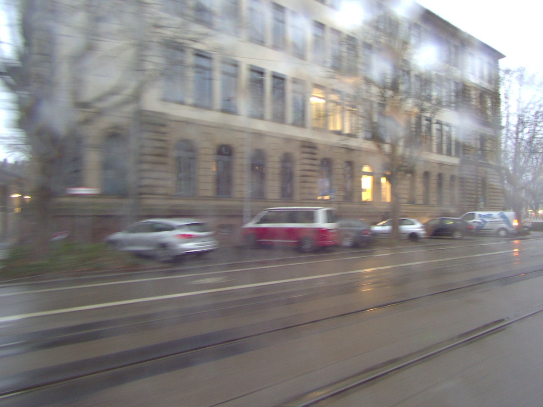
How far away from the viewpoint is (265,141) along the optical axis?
2088cm

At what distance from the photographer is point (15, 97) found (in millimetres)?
8886

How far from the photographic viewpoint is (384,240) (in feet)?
57.8

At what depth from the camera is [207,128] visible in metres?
18.8

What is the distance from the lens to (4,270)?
8891 millimetres

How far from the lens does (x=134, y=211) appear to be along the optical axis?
1713cm

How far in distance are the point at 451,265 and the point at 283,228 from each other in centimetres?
761

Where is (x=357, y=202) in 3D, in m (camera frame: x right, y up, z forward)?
(6.51, 0.03, 25.07)

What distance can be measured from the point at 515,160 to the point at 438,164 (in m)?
6.05

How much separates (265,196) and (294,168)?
9.83ft

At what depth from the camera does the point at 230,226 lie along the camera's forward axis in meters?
19.6

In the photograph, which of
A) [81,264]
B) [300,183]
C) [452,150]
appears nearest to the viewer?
[81,264]

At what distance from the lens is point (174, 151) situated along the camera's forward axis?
18213mm

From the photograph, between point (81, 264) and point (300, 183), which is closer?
point (81, 264)

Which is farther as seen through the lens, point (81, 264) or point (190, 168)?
point (190, 168)

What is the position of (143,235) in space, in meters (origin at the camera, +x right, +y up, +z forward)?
(-4.61, -1.10, 12.28)

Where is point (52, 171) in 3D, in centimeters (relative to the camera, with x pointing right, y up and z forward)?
(-632, 89, 997)

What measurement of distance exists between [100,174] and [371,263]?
1379 centimetres

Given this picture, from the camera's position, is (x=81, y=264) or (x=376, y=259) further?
(x=376, y=259)

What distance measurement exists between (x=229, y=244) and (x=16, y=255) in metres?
8.08

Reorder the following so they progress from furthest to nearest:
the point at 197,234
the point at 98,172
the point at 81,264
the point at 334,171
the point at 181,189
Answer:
1. the point at 334,171
2. the point at 181,189
3. the point at 98,172
4. the point at 197,234
5. the point at 81,264

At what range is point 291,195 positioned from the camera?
21864 millimetres

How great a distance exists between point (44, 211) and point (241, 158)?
11472 millimetres
